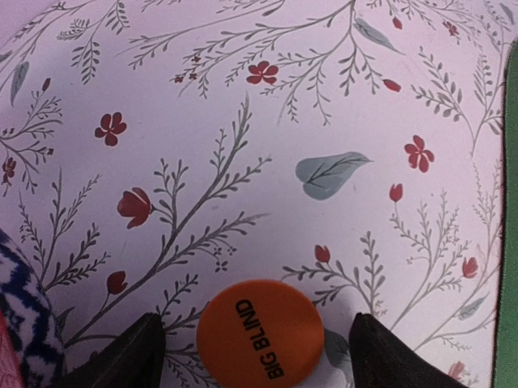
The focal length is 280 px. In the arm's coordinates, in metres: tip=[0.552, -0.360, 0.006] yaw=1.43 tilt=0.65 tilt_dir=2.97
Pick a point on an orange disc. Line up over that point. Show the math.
Orange disc: pixel (260, 335)
Spot straight below the gripper: (257, 329)
Error right in the picture ~ 0.000 m
Error up in the picture ~ -0.002 m
Picture right, in the arm's axes = (cos(yaw), sin(yaw)) = (cos(1.43), sin(1.43)) = (0.140, 0.990)
Picture up, in the arm's axes = (-sin(yaw), cos(yaw)) = (-0.990, 0.140)
Move = error right * picture right + error up * picture up = 0.000 * (0.140, 0.990) + (-0.002) * (-0.990, 0.140) = (0.002, 0.000) m
Goal = tip + move = (0.552, -0.360) + (0.002, 0.000) = (0.554, -0.360) m
Length of the move = sqrt(0.002**2 + 0.000**2) = 0.002 m
Lined up already (within 0.02 m)? 0.002 < 0.02, so yes
